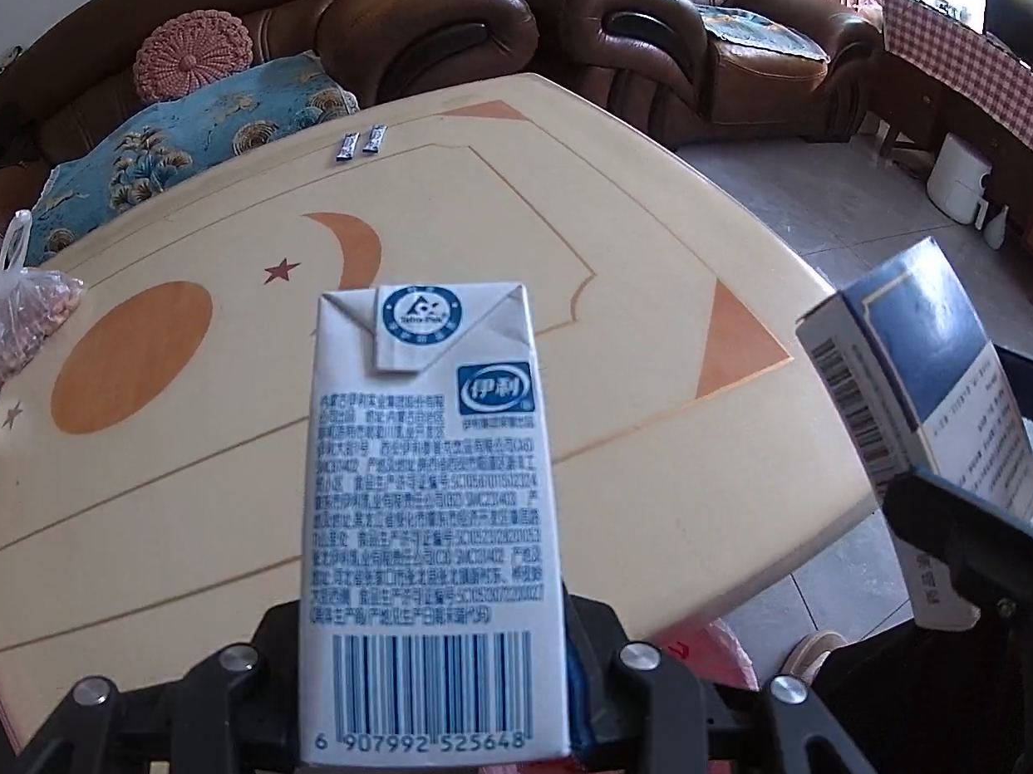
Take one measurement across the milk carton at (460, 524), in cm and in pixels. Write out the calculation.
Actual size ≈ 3.9 cm
Edges: (303, 528), (556, 523)
Size in the image = √((556 - 303)² + (528 - 523)²) = 253 px
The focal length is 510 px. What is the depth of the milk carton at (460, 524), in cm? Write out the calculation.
Distance from the camera = focal length · actual size / size in the image = 510 · 3.9 / 253 = 7.9 cm
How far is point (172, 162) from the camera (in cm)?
92.0
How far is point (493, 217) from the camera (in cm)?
45.4
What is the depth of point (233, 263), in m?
0.48
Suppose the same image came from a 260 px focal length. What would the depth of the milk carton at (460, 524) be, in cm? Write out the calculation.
Distance from the camera = focal length · actual size / size in the image = 260 · 3.9 / 253 = 4.0 cm
